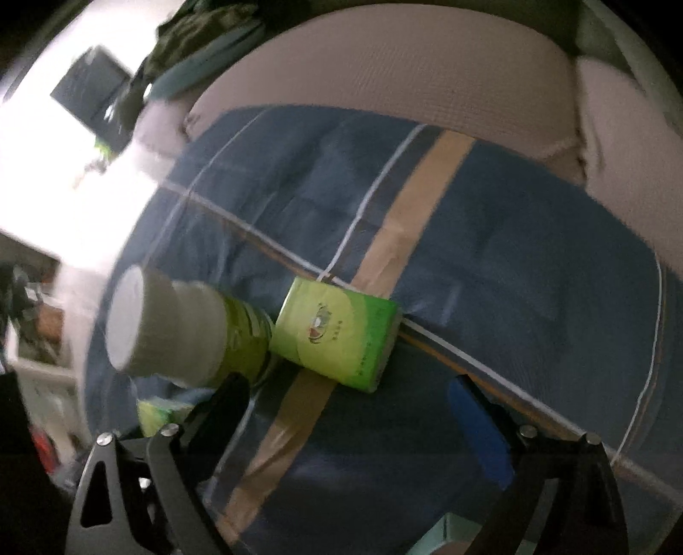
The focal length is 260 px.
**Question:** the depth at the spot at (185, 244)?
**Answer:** 8.2 in

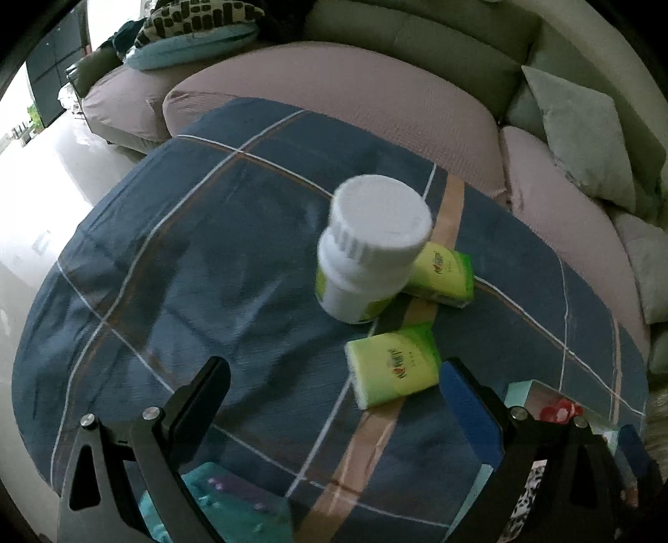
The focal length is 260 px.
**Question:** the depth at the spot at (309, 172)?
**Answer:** 9.4 in

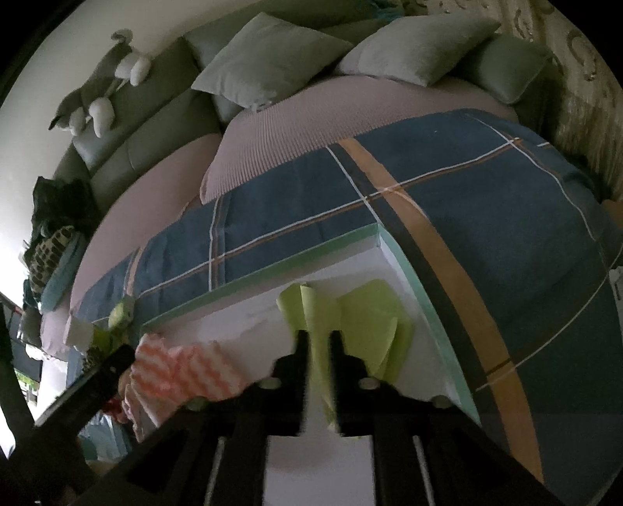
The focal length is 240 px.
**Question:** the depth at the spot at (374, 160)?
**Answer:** 11.2 in

